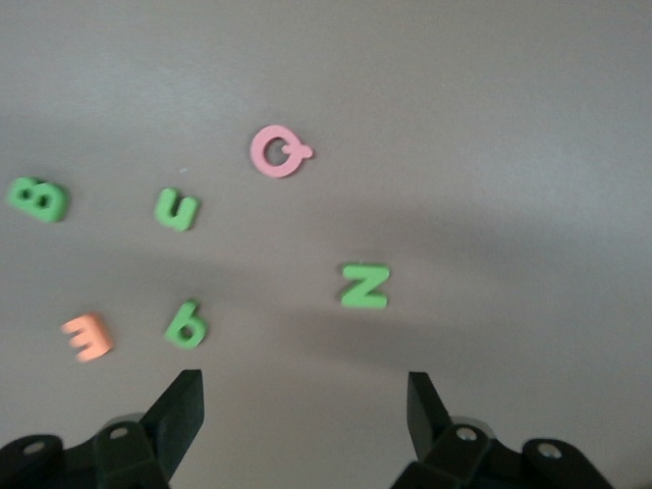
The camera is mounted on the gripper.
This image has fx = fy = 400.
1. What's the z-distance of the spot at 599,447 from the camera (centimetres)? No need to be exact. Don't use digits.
Thirty-one centimetres
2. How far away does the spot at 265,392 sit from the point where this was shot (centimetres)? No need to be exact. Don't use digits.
Thirty centimetres
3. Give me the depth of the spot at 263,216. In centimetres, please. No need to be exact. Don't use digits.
Twenty-seven centimetres
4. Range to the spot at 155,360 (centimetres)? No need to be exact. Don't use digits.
Twenty-nine centimetres
